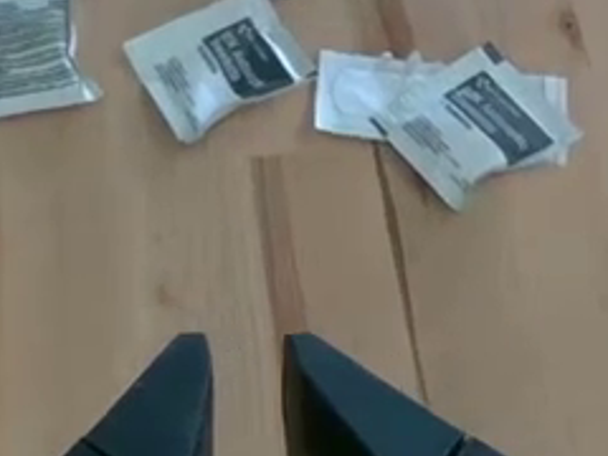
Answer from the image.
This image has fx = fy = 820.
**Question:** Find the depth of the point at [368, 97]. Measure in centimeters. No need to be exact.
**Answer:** Looks like 31 centimeters.

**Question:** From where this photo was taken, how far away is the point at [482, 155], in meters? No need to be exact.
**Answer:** I'd estimate 0.30 meters.

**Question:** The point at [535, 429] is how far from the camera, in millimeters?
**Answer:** 271 millimeters from the camera.

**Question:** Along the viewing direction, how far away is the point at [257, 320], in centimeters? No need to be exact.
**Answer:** It's 27 centimeters away.

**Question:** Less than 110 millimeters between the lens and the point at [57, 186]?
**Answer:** nope

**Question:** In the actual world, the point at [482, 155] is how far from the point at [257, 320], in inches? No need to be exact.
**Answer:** approx 4 inches

